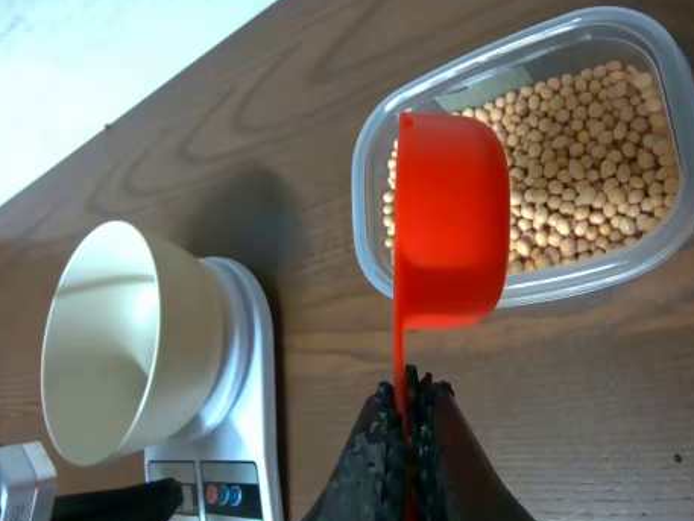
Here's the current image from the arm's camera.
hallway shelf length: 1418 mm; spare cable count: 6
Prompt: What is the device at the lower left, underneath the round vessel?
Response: A kitchen scale

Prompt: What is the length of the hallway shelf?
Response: 1418 mm

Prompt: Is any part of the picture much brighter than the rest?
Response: Yes, the upper left corner is very bright and nearly washed out.

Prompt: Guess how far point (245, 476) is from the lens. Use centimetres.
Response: 35.7 centimeters.

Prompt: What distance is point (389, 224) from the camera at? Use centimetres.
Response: 26.1 centimeters.

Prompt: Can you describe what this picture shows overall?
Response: A gripper holds a red scoop over a brown wood-grain surface, next to a clear plastic container of small round beige beans. To the left, a cream-coloured bowl sits on a kitchen scale. A bright white area fills the upper left corner.

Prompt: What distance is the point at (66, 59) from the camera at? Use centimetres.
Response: 53.5 centimeters.

